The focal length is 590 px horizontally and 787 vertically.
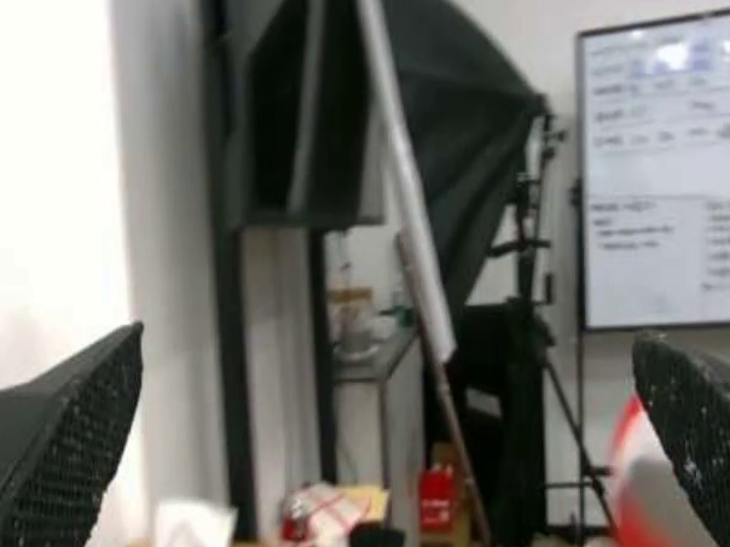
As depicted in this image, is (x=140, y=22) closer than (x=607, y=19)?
Yes

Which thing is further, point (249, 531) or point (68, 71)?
point (249, 531)

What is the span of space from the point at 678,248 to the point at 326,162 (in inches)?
65.63

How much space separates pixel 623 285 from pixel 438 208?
1331 millimetres

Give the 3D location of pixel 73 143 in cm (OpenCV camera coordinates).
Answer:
(-41.4, -13.9, 81.6)

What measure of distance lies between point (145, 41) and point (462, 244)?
69.7 cm

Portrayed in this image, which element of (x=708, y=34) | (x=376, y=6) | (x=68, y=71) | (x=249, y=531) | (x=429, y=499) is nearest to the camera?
(x=68, y=71)

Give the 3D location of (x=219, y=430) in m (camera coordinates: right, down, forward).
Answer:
(-0.263, 0.211, 1.031)

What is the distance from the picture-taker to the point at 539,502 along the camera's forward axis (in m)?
2.386

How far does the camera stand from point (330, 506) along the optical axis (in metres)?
1.316

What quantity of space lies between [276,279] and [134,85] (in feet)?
1.514

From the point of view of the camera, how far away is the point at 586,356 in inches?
99.70

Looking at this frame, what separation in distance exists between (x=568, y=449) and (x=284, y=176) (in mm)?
1933

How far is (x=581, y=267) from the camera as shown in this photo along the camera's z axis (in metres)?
2.317

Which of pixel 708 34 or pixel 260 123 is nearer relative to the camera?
pixel 260 123

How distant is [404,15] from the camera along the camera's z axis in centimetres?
123.4

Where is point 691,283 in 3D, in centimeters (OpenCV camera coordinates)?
(121.2, 2.9, 223.8)

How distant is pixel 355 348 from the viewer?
1929 mm

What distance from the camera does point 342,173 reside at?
1.217 m

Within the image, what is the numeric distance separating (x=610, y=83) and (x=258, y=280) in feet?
5.557

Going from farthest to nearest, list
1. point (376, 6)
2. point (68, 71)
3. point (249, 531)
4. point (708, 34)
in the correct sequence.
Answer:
point (708, 34)
point (376, 6)
point (249, 531)
point (68, 71)

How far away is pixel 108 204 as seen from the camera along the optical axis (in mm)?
810

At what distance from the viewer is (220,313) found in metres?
0.926
